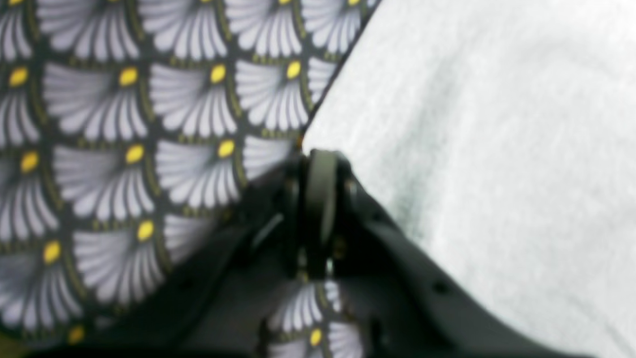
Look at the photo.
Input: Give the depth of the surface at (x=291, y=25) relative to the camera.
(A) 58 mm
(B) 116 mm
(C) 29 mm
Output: B
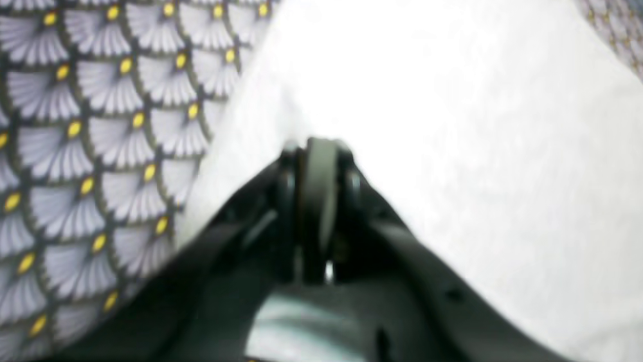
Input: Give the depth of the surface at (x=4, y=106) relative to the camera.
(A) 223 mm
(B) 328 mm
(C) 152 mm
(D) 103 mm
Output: C
